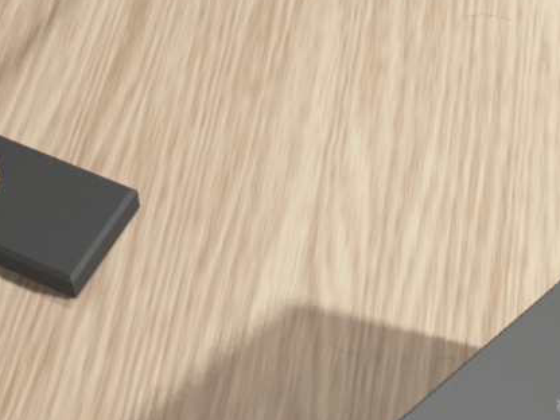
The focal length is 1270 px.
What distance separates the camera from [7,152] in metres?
0.53

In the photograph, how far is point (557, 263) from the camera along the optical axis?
1.691ft

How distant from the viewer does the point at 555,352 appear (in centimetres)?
40.6

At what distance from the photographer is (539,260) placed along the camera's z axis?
1.693 feet

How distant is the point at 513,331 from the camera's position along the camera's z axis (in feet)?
1.34

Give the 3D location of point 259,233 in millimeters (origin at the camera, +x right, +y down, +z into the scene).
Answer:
(-9, 10, 524)

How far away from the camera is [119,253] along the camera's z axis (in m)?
0.52

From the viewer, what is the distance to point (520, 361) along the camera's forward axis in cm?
40.3

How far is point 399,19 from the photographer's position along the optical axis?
1.964 ft

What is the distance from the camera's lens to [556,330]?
16.16 inches
